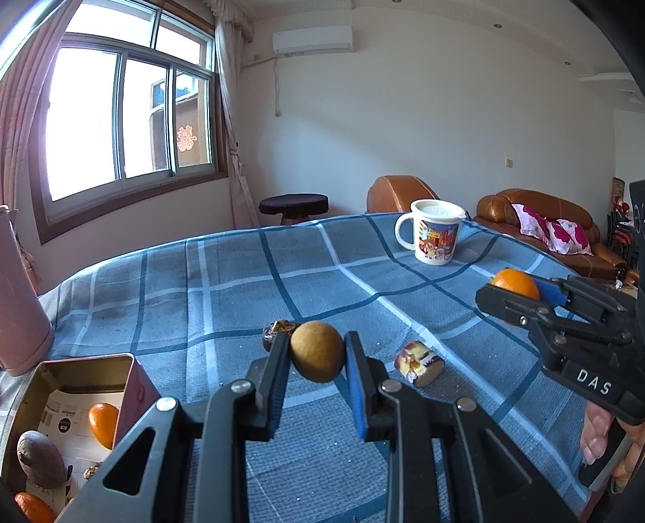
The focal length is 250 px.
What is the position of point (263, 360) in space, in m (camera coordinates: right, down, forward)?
(-0.024, 0.041, 0.095)

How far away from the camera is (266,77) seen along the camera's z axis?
2.01 meters

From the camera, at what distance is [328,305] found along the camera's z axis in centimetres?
30.5

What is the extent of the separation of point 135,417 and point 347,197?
249.4 centimetres

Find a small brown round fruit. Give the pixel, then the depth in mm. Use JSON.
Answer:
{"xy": [318, 351], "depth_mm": 101}

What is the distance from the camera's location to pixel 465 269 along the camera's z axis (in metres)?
0.38

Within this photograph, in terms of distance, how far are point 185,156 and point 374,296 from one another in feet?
6.64

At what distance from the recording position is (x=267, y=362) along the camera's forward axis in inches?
3.58

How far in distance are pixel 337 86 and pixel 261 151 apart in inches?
40.60

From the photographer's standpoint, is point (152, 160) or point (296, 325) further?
point (152, 160)

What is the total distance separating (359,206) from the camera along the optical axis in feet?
8.13

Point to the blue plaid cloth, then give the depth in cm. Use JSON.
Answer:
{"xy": [242, 290], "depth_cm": 32.6}

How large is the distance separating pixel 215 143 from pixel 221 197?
0.53 metres

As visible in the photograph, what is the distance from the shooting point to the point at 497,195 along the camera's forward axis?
2110 mm

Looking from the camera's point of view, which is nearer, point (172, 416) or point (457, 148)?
point (172, 416)

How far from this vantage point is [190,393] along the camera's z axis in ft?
0.57

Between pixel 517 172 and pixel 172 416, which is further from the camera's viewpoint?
pixel 517 172

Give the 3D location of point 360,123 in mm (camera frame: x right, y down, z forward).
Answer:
(374, -1348, 2142)

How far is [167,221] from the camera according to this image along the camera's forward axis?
4.574 ft
